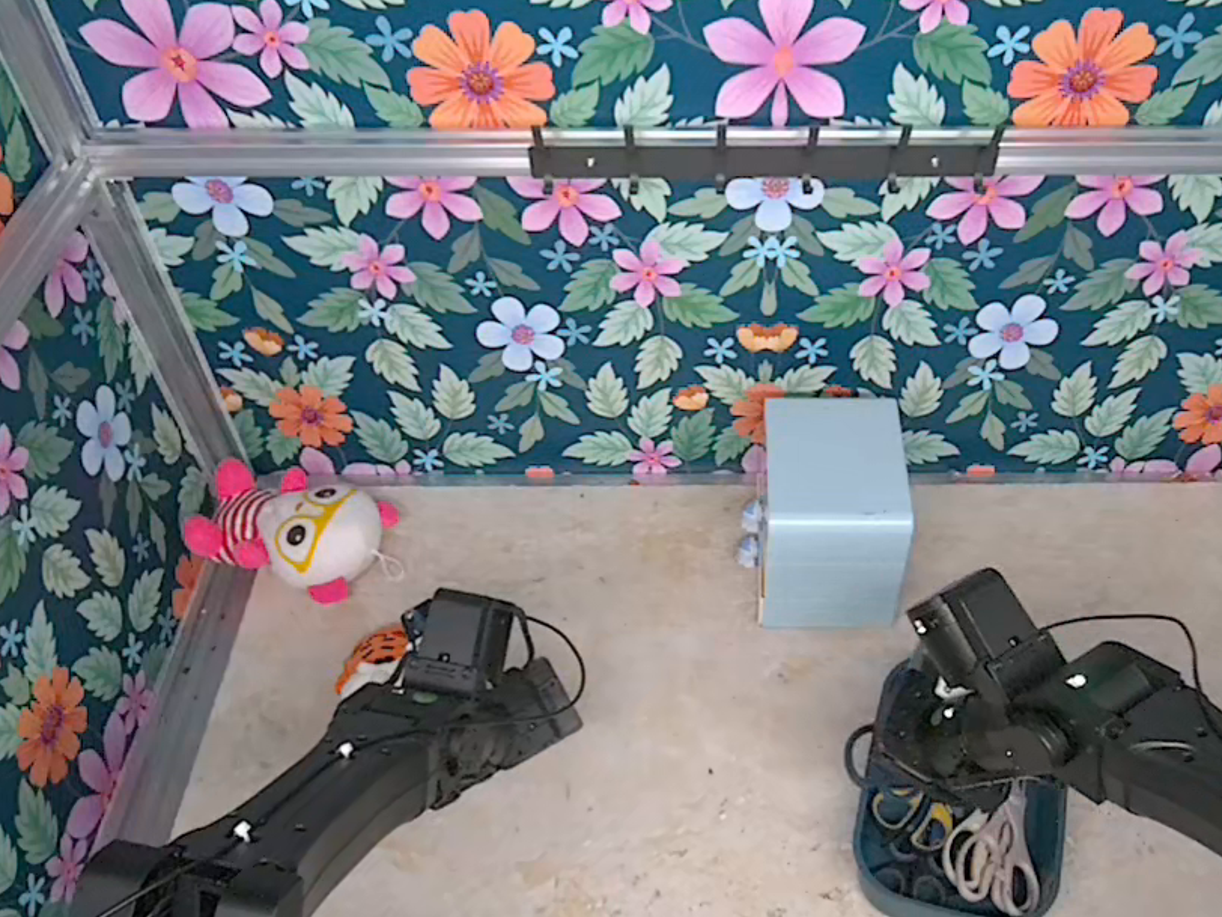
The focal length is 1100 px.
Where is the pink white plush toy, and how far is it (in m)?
(321, 538), 1.089 m
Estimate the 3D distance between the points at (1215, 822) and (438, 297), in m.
0.830
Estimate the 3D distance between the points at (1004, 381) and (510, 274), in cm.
52.6
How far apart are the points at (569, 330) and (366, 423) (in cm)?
26.5
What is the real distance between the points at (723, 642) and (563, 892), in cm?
29.6
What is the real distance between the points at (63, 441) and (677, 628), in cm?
58.4
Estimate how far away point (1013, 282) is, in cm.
108.3
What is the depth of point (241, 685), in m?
1.064
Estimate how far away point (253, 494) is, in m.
1.140
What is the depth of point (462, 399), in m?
1.190
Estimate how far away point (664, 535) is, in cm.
118.7
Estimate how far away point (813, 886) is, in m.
0.935
